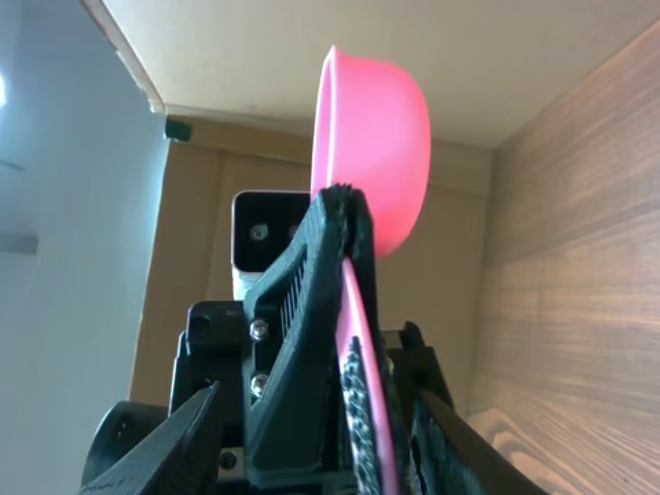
Could you estimate how far the spot at pixel (274,475) is from the camera?
About 0.13 metres.
The spot at pixel (107,167) is how far from the camera?
About 2.14 metres.
Distance of the spot at pixel (142,237) from the lens?
About 2.13 metres.
what's the real distance the spot at pixel (274,475) to the spot at pixel (7,151)
About 2.57 metres.
Which sits further from the lens, the spot at pixel (7,151) or the spot at pixel (436,59)?
The spot at pixel (7,151).
